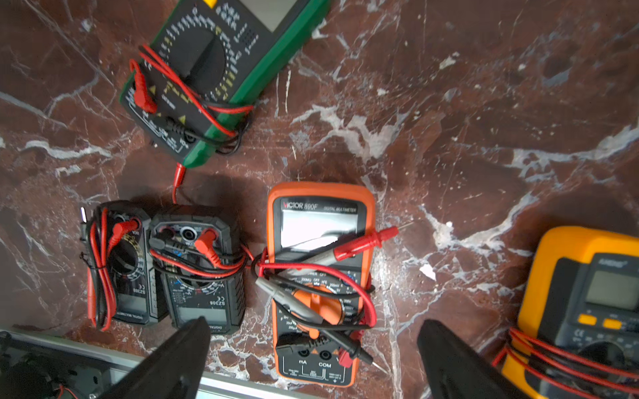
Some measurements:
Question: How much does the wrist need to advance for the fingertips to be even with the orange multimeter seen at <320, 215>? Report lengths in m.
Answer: 0.080

